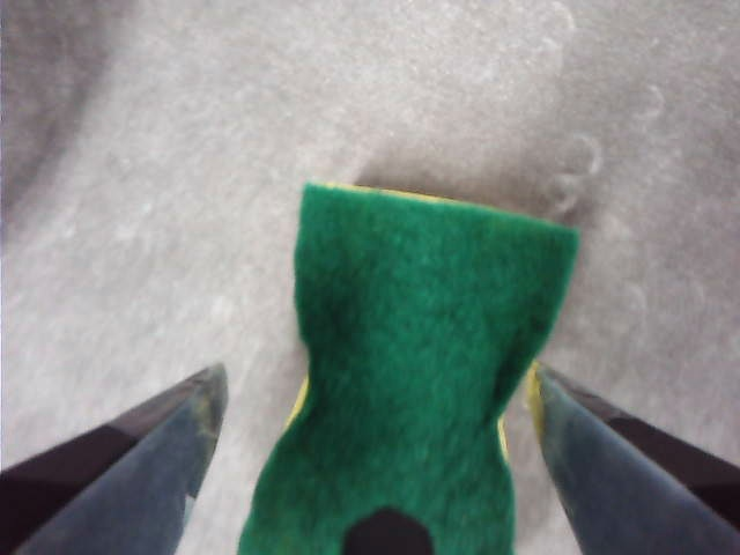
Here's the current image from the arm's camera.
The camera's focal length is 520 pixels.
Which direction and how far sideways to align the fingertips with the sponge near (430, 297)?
Maybe 1.2 cm right.
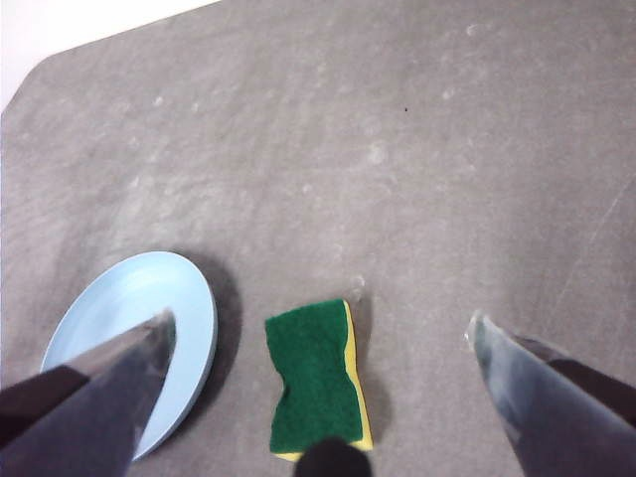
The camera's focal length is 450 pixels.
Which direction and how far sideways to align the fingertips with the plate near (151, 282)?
Maybe 17.6 cm left.
